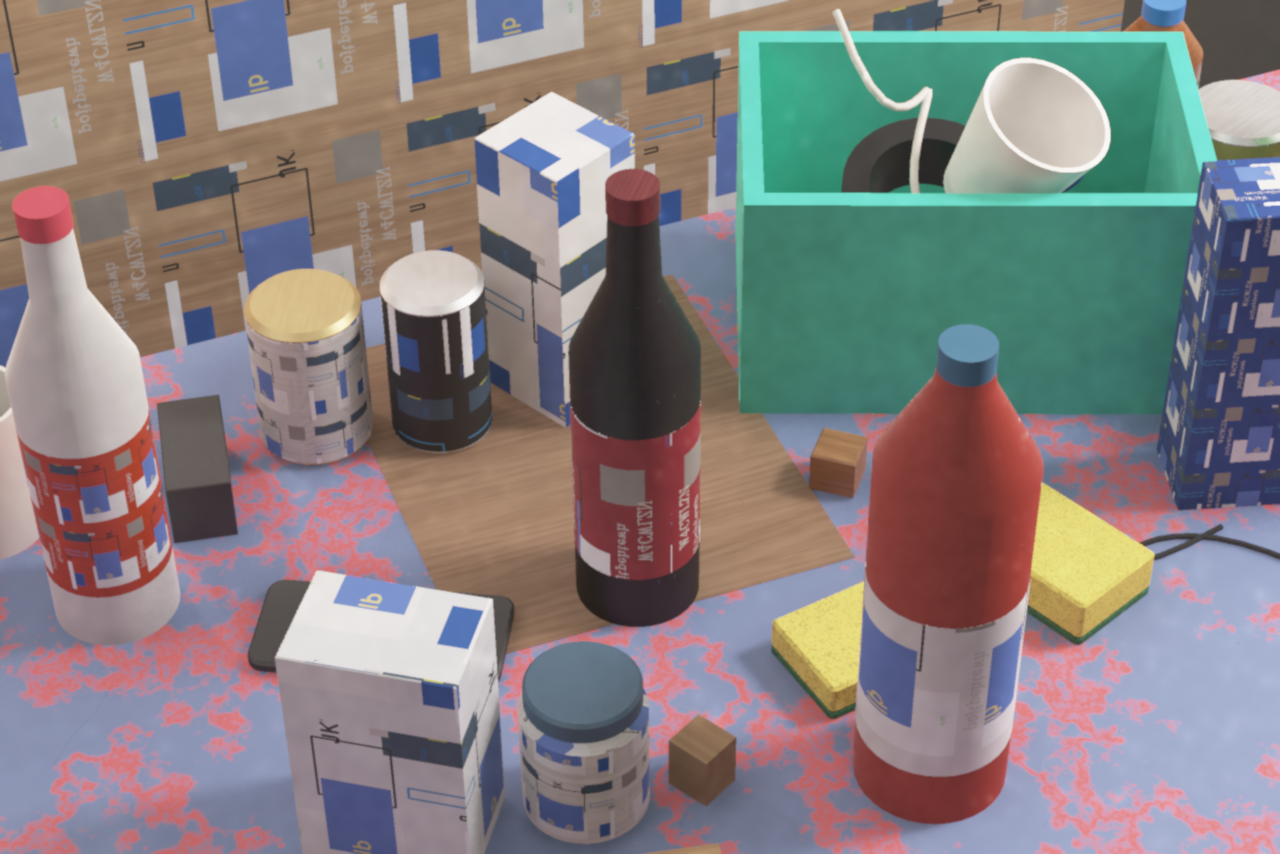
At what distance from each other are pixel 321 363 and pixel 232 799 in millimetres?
298

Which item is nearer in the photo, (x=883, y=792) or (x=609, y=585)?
(x=883, y=792)

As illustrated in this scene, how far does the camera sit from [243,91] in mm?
2105

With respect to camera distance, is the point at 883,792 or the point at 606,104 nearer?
the point at 883,792

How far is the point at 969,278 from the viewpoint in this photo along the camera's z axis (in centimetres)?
166.4

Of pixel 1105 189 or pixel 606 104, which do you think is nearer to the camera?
pixel 1105 189

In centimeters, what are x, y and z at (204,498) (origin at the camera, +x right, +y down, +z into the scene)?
(-27.1, 4.4, 163.0)

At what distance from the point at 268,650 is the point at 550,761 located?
234mm

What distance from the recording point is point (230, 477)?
65.75 inches

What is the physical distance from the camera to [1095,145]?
165.2cm

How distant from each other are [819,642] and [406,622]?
0.285 meters

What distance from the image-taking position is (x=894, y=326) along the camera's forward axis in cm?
169.0

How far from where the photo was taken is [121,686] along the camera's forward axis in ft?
5.106

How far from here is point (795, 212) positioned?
64.25 inches

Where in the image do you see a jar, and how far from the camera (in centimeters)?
(584,742), 140.4 centimeters

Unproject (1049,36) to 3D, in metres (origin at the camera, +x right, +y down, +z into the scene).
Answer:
(0.277, -0.264, 1.772)

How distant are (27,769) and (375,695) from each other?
27.0 centimetres

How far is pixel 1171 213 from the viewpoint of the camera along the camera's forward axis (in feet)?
5.342
